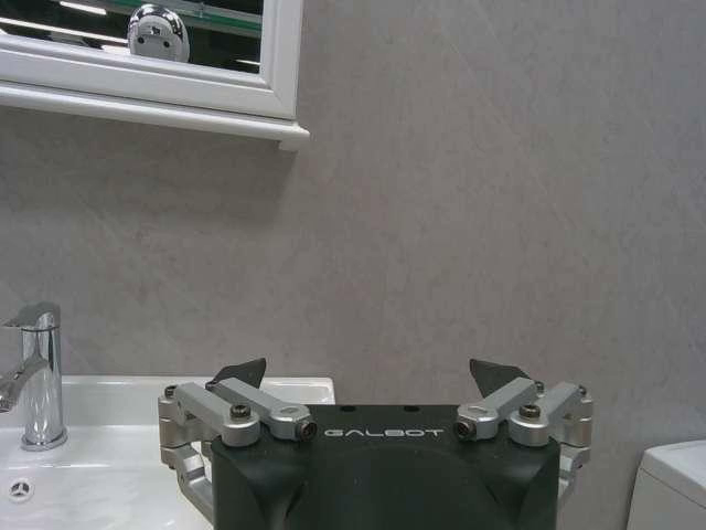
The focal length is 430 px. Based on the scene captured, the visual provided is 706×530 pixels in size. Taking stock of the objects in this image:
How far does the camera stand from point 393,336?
2.472 feet

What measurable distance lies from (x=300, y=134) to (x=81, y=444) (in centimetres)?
51.9

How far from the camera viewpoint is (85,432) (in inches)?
24.23

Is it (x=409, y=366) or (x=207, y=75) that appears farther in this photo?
(x=409, y=366)

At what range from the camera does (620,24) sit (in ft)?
2.446

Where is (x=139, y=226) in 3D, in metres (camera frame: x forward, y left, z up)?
(0.634, 0.302, 0.061)

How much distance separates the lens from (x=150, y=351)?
66.4 centimetres

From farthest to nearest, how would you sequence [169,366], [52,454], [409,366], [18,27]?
[409,366]
[169,366]
[52,454]
[18,27]

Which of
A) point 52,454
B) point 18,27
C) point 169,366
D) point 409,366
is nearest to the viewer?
point 18,27

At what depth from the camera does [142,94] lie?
50.9 cm

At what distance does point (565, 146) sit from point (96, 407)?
87.9cm

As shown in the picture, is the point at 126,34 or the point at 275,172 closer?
the point at 126,34

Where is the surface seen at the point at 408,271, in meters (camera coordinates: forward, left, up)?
(0.739, -0.110, -0.005)

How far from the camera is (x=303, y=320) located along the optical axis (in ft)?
2.341

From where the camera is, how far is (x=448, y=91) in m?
0.701

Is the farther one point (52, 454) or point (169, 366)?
point (169, 366)

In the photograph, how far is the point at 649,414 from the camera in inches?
34.95

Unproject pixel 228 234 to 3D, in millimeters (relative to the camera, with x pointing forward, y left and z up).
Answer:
(665, 177, 51)

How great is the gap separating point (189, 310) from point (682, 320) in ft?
3.129

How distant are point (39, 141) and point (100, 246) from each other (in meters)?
0.161

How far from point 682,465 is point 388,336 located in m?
0.640

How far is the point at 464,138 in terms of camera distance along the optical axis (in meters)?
0.721

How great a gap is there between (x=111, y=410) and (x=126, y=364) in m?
0.067
